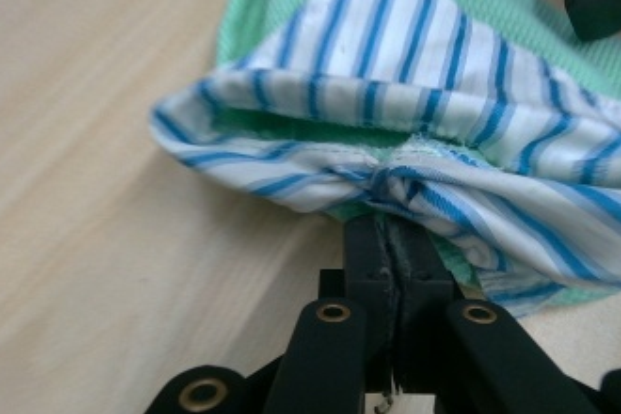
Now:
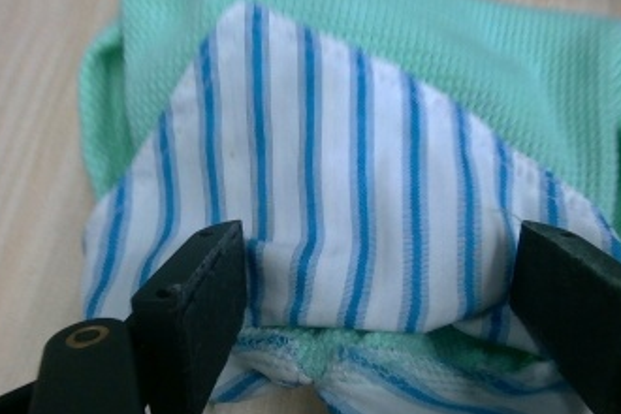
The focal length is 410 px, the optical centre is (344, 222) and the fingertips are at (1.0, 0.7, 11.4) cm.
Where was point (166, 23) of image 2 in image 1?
out of view
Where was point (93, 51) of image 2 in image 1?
out of view
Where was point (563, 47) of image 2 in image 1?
out of view
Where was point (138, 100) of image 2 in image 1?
[280, 1]
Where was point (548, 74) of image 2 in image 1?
[620, 86]
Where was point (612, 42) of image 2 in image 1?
out of view
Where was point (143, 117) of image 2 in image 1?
[280, 13]
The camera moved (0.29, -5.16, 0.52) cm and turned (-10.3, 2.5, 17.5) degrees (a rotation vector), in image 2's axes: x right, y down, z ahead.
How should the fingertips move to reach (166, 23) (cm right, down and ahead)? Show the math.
Match in image 1: out of view, so can't triangulate
Depth ≈ 12.6 cm
Right of the camera = (x − centre x) × depth ÷ focal length = (166 − 344) × 12.6 ÷ 410 = -5.5 cm
Down from the camera = (y − centre y) × depth ÷ focal length = (23 − 222) × 12.6 ÷ 410 = -6.1 cm
Offset = (right, down, depth) − fingertips = (-5.5, -6.1, 12.6) − (1.0, 0.7, 11.4) = (-6.5, -6.8, 1.2) cm
Is that point where the fingertips would close? no
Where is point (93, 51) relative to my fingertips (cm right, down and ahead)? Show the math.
Match in image 1: out of view, so can't triangulate
Depth ≈ 13.1 cm
Right of the camera = (x − centre x) × depth ÷ focal length = (93 − 344) × 13.1 ÷ 410 = -8.0 cm
Down from the camera = (y − centre y) × depth ÷ focal length = (51 − 222) × 13.1 ÷ 410 = -5.5 cm
Offset = (right, down, depth) − fingertips = (-8.0, -5.5, 13.1) − (1.0, 0.7, 11.4) = (-9.0, -6.2, 1.7) cm
Is that point where the fingertips would close? no
